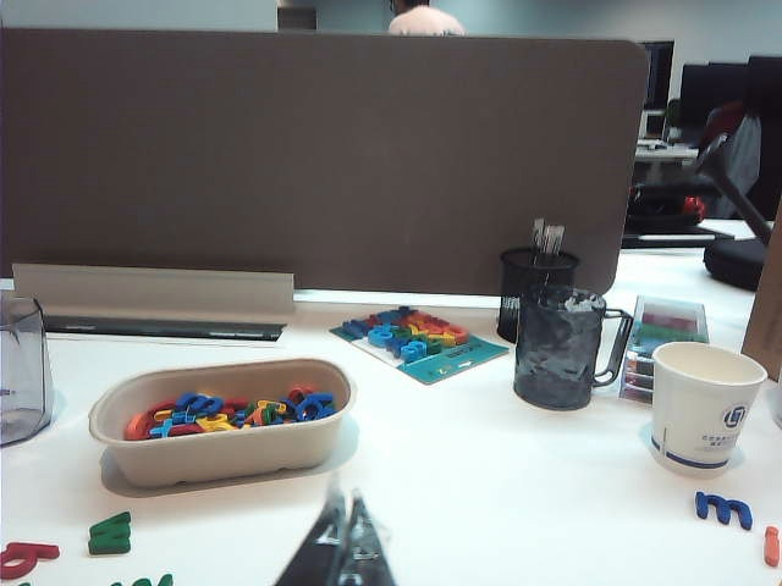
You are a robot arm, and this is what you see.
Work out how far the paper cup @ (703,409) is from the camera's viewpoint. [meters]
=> 0.397 m.
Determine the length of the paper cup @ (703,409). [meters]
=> 0.099 m.
